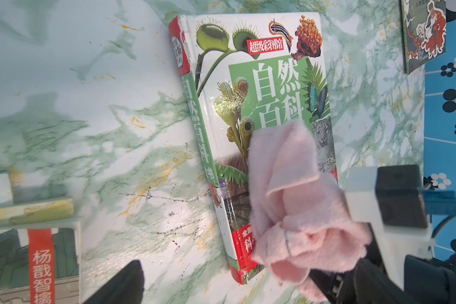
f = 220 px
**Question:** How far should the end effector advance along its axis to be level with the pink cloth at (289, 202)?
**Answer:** 3.4 inches

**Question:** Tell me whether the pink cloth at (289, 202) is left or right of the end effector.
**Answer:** Right

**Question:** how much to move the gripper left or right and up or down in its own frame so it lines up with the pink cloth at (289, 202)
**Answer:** Right by 1.5 inches / down by 1.4 inches

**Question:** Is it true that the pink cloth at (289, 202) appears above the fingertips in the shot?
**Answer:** Yes

